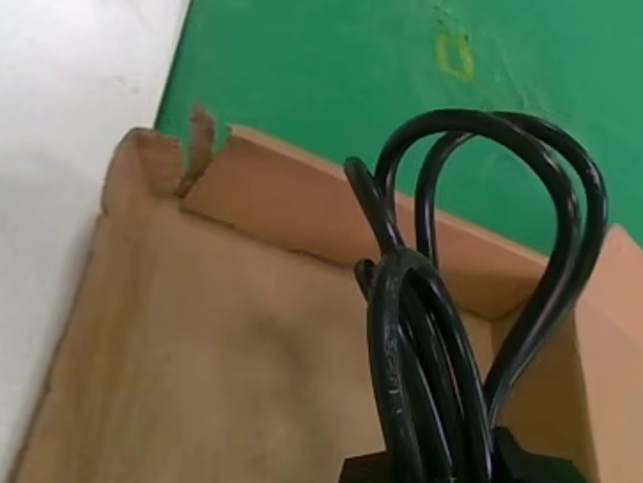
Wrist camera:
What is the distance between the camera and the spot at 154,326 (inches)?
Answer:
10.5 in.
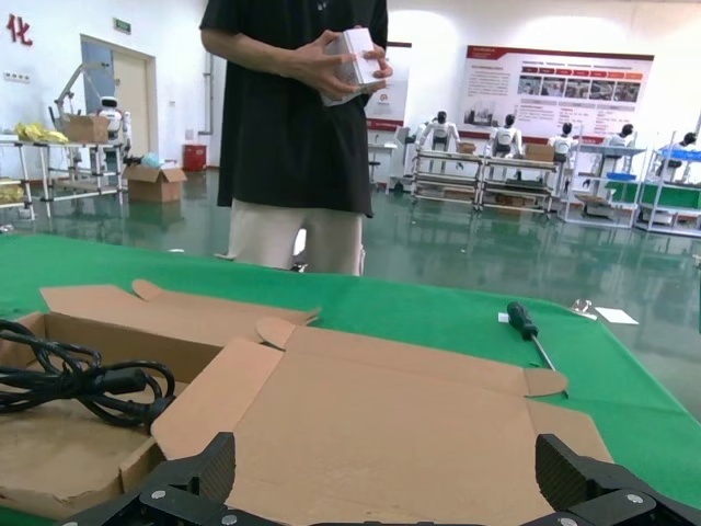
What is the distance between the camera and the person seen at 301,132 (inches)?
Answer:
35.3 in.
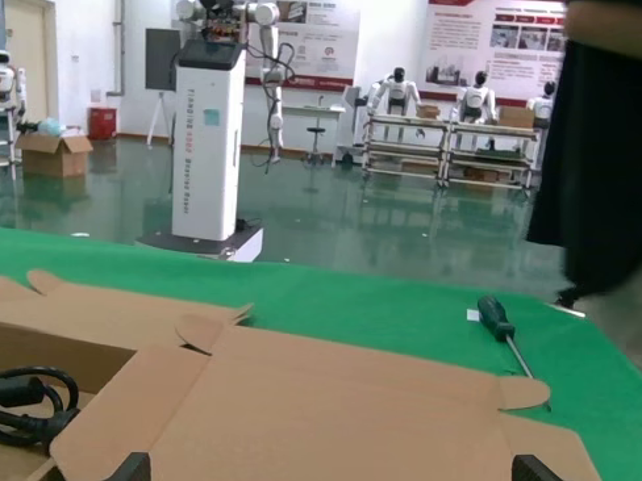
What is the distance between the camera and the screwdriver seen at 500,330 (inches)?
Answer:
25.8 in.
